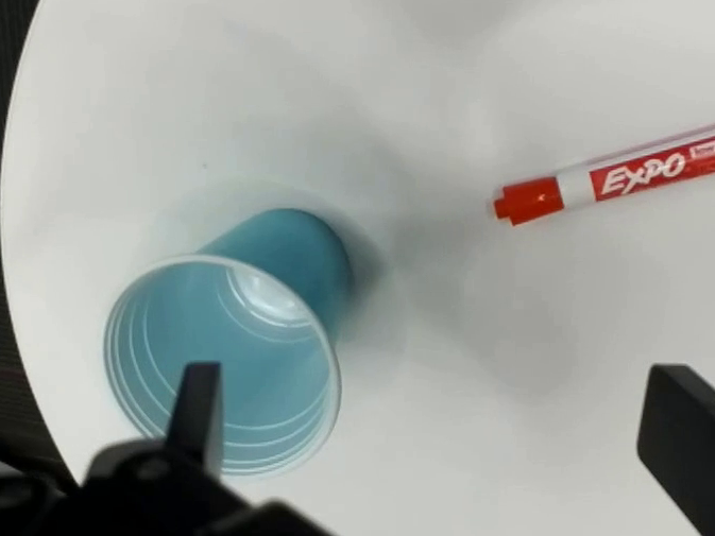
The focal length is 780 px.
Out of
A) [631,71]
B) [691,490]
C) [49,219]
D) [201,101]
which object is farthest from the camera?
[49,219]

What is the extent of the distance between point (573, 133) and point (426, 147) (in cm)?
6.3

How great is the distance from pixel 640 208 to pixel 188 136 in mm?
210

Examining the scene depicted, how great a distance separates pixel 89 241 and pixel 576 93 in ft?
0.81

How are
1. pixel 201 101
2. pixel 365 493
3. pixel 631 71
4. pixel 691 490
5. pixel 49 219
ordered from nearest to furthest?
1. pixel 691 490
2. pixel 631 71
3. pixel 201 101
4. pixel 49 219
5. pixel 365 493

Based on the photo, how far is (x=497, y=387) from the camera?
0.40 meters

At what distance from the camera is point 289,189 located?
37.9cm

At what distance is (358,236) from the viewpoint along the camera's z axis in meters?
0.38

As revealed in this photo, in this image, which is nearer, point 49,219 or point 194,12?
point 194,12

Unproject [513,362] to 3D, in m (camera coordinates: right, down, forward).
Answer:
(0.077, 0.048, 0.397)

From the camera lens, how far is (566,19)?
0.34 metres

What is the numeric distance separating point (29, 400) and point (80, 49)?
1040 millimetres

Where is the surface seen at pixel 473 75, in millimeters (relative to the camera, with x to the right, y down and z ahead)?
(49, -83, 349)

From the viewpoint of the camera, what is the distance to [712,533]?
0.456ft

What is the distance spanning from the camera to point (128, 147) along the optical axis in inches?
14.96

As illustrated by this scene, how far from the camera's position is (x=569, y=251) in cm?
37.2

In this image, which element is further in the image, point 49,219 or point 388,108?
point 49,219

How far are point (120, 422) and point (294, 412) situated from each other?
17.1 cm

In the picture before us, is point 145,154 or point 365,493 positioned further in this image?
point 365,493

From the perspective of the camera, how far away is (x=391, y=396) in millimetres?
414

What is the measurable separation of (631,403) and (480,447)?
78 millimetres

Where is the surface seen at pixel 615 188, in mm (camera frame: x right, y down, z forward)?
(108, -33, 344)

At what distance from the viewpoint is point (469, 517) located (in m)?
0.43
